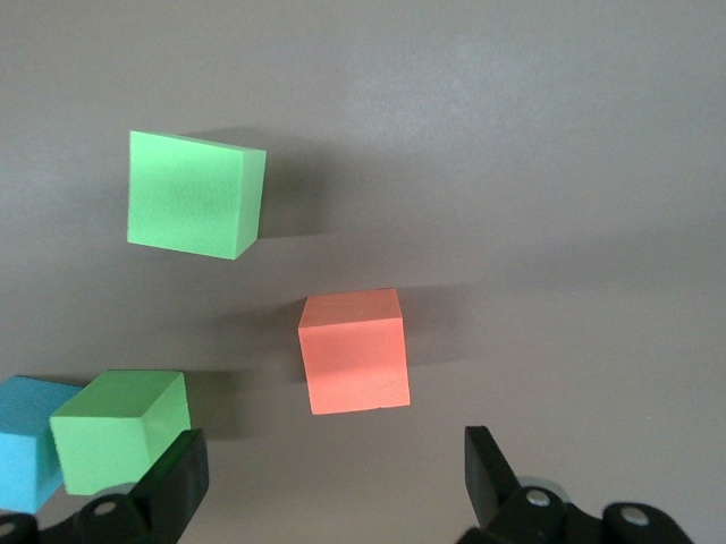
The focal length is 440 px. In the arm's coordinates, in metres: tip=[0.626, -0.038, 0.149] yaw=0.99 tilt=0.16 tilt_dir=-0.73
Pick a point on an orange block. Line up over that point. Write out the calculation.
Orange block: at (354, 353)
Going straight down, the gripper lands at: (349, 329)
Error right in the image ≈ 0.002 m
Error up in the image ≈ -0.016 m
Image right, in the arm's axes = (cos(yaw), sin(yaw)) = (cos(0.99), sin(0.99)) = (0.549, 0.836)
Image up, in the arm's axes = (-sin(yaw), cos(yaw)) = (-0.836, 0.549)
Move = error right × image right + error up × image up = 0.002 × (0.549, 0.836) + (-0.016) × (-0.836, 0.549) = (0.014, -0.007) m
New position = tip + move = (0.626, -0.038) + (0.014, -0.007) = (0.640, -0.045) m
Distance to move = √(0.014² + (-0.007)²) = 0.016 m
Already lined up (within 0.02 m)? 0.016 < 0.02, so yes
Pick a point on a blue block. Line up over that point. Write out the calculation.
Blue block: at (28, 455)
Going straight down, the gripper lands at: (349, 329)
Error right in the image ≈ -0.210 m
Error up in the image ≈ -0.086 m
Image right, in the arm's axes = (cos(yaw), sin(yaw)) = (cos(0.99), sin(0.99)) = (0.549, 0.836)
Image up, in the arm's axes = (-sin(yaw), cos(yaw)) = (-0.836, 0.549)
Move = error right × image right + error up × image up = -0.210 × (0.549, 0.836) + (-0.086) × (-0.836, 0.549) = (-0.043, -0.223) m
New position = tip + move = (0.626, -0.038) + (-0.043, -0.223) = (0.583, -0.261) m
Distance to move = √((-0.043)² + (-0.223)²) = 0.227 m
Already lined up (within 0.02 m)? 0.227 ≥ 0.02, so no
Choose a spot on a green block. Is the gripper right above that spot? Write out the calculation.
Green block: at (195, 196)
Going straight down, the gripper lands at: (349, 329)
Error right in the image ≈ -0.080 m
Error up in the image ≈ 0.079 m
Image right, in the arm's axes = (cos(yaw), sin(yaw)) = (cos(0.99), sin(0.99)) = (0.549, 0.836)
Image up, in the arm's axes = (-sin(yaw), cos(yaw)) = (-0.836, 0.549)
Move = error right × image right + error up × image up = -0.080 × (0.549, 0.836) + 0.079 × (-0.836, 0.549) = (-0.110, -0.024) m
New position = tip + move = (0.626, -0.038) + (-0.110, -0.024) = (0.516, -0.062) m
Distance to move = √((-0.110)² + (-0.024)²) = 0.113 m
Lined up (within 0.02 m)? 0.113 ≥ 0.02, so no
